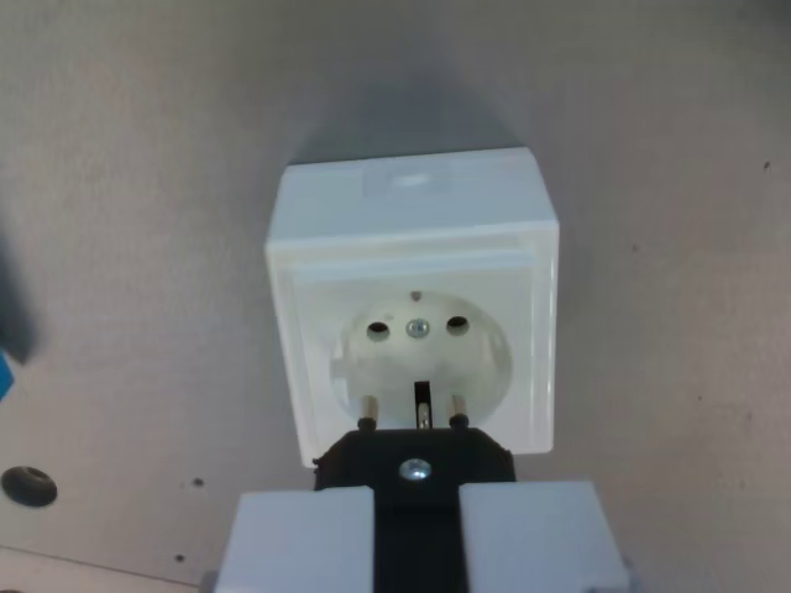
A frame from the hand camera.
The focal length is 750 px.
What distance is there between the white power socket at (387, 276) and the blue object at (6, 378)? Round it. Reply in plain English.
~0.13 m
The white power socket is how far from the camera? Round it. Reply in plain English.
The camera is 0.15 m from the white power socket.
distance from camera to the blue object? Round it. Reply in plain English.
0.21 m.
